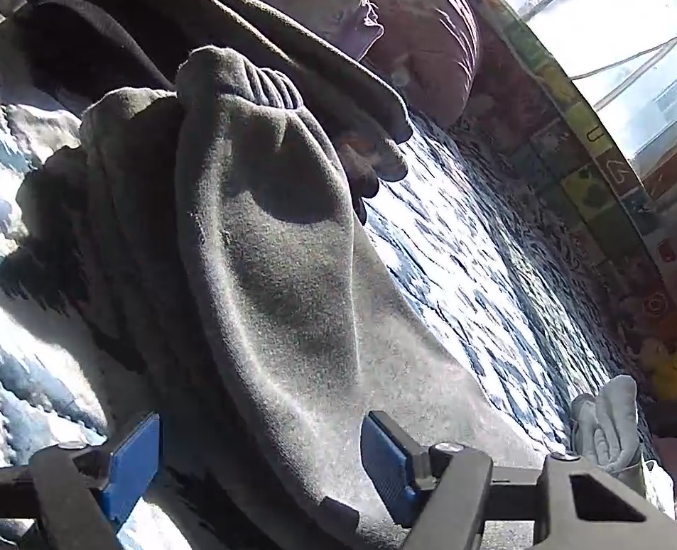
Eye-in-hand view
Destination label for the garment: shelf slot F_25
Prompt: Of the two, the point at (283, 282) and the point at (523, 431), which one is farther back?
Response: the point at (523, 431)

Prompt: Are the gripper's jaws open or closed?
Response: They are open.

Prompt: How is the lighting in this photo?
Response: Strong, bright light falls across the scene, leaving some areas washed out and others in deep shadow.

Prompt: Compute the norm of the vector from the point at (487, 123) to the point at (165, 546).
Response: 179.7 cm

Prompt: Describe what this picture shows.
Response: A gripper with two blue-padded fingers is over a grey fabric garment with a gathered cuff, which lies with other cloth items on a blue and white patterned cover.

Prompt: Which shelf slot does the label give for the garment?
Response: The label gives shelf slot F_25.

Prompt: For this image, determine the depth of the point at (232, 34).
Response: 28.2 cm

